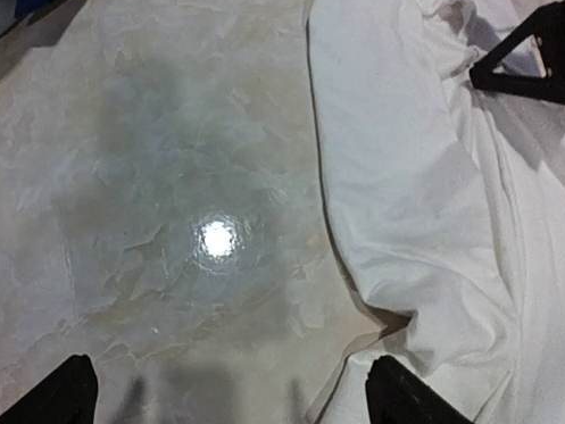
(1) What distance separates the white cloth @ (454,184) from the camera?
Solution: 213 millimetres.
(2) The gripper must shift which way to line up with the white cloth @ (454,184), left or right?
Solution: Right.
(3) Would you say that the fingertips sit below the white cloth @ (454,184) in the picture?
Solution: Yes.
